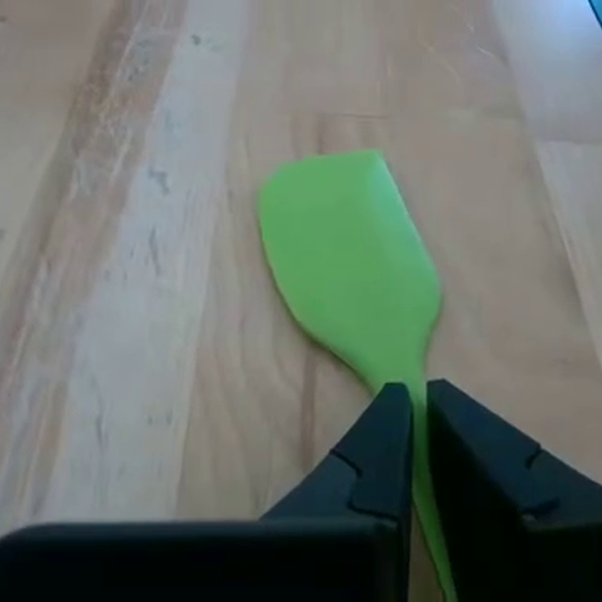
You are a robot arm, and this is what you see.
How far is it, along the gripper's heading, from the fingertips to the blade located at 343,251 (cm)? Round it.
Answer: 3 cm
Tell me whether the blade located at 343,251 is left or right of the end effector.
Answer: Left
